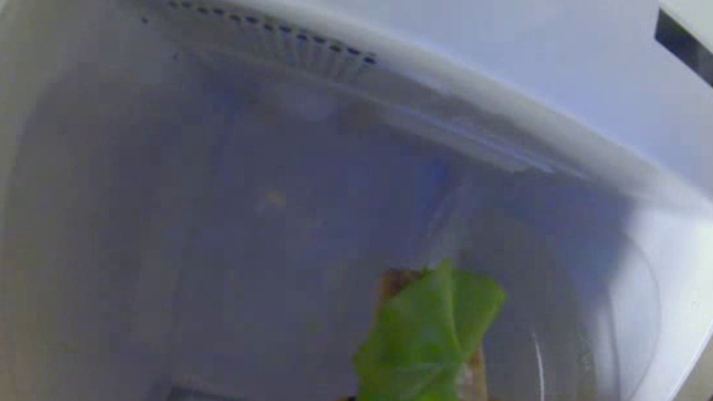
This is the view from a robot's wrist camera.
whats closer to the camera the point at (x=430, y=221) or the point at (x=696, y=104)
the point at (x=696, y=104)
What is the distance between the camera and the point at (x=640, y=393)? A rough figure will do.
roughly 101 millimeters
Going by depth from the camera, is the point at (x=621, y=27) the nearer one relative to the point at (x=181, y=399)?
yes
